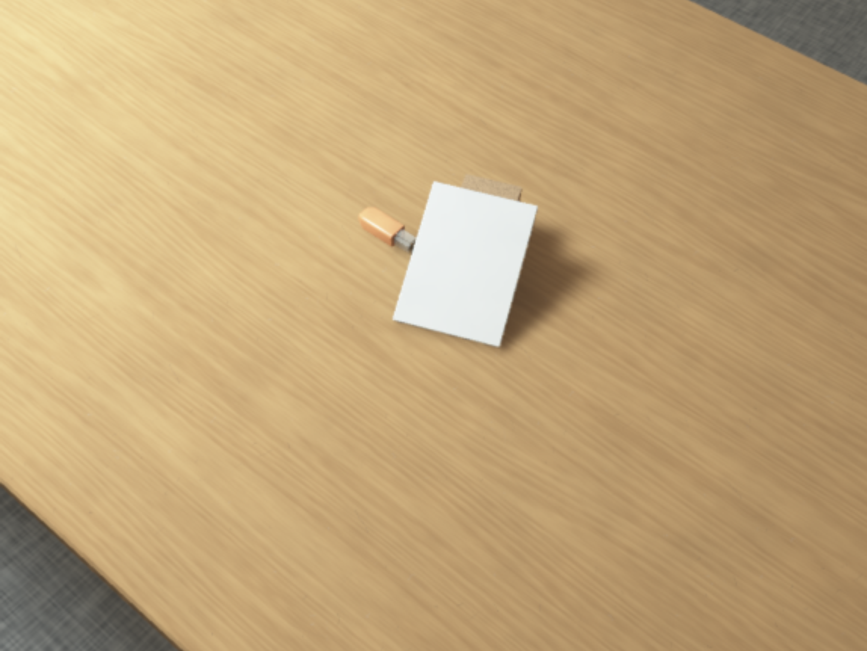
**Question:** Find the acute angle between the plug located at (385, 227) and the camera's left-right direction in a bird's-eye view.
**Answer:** Roughly 39°

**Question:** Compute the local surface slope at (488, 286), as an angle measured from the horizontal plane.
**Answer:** Roughly 24°

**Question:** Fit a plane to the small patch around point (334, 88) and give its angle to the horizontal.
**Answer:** Roughly 0°

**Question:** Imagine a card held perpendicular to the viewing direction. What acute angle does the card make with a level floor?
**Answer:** Roughly 37°

